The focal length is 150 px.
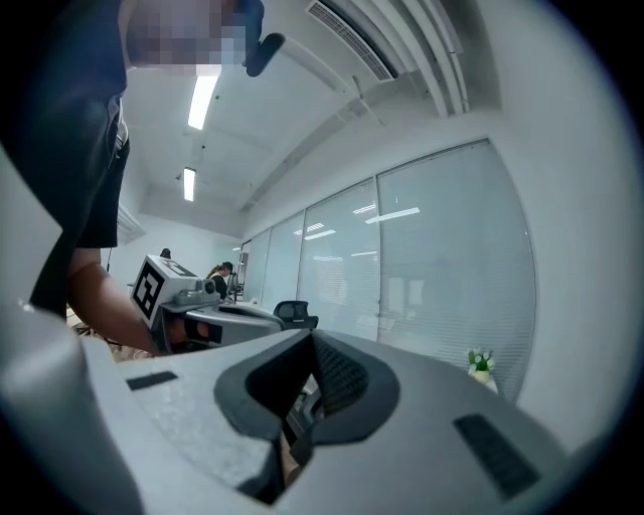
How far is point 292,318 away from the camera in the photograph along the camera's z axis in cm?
121.0

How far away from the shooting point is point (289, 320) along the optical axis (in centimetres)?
118.1
